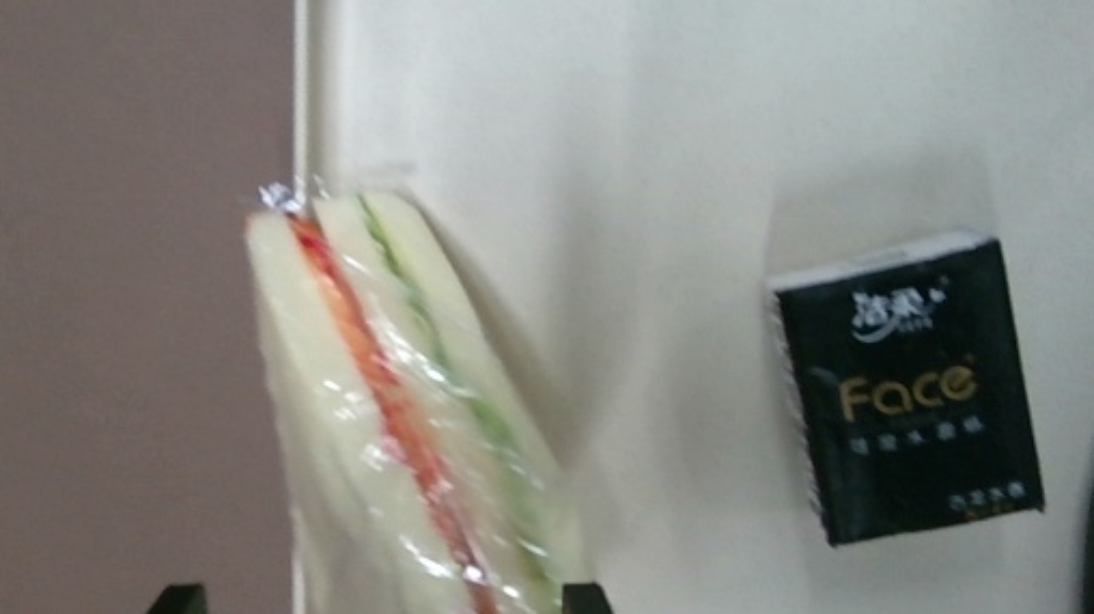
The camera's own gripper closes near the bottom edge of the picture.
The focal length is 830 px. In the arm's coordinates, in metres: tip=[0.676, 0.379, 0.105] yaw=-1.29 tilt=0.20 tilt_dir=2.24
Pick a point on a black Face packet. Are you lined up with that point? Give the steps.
Black Face packet: pixel (907, 384)
Where the gripper would land: (426, 530)
Offset right in the image: about 0.112 m
Offset up in the image: about 0.026 m
Image right, in the arm's axes = (cos(yaw), sin(yaw)) = (cos(-1.29), sin(-1.29)) = (0.277, -0.961)
Image up, in the arm's axes = (-sin(yaw), cos(yaw)) = (0.961, 0.277)
Move = offset right * image right + offset up * image up = 0.112 * (0.277, -0.961) + 0.026 * (0.961, 0.277) = (0.056, -0.100) m
Target = tip + move = (0.676, 0.379) + (0.056, -0.100) = (0.732, 0.279) m
Length of the move = sqrt(0.056^2 + (-0.100)^2) = 0.115 m
Lined up (within 0.02 m)? 0.115 >= 0.02, so no
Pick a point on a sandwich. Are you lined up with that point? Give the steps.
Sandwich: pixel (403, 496)
Where the gripper would land: (426, 530)
Offset right in the image: about -0.005 m
Offset up in the image: about 0.007 m
Image right, in the arm's axes = (cos(yaw), sin(yaw)) = (cos(-1.29), sin(-1.29)) = (0.277, -0.961)
Image up, in the arm's axes = (-sin(yaw), cos(yaw)) = (0.961, 0.277)
Move = offset right * image right + offset up * image up = -0.005 * (0.277, -0.961) + 0.007 * (0.961, 0.277) = (0.005, 0.007) m
Target = tip + move = (0.676, 0.379) + (0.005, 0.007) = (0.681, 0.386) m
Length of the move = sqrt(0.005^2 + 0.007^2) = 0.009 m
Lined up (within 0.02 m)? 0.009 < 0.02, so yes
